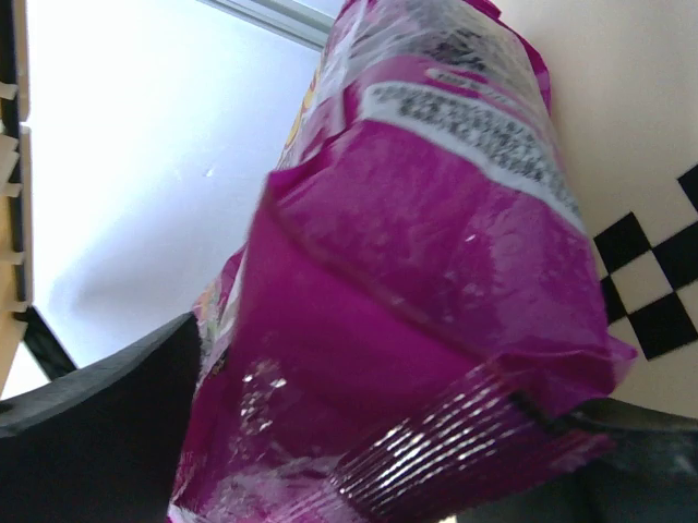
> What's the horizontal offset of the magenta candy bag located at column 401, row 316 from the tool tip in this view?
0.7 in to the right to line up with the magenta candy bag.
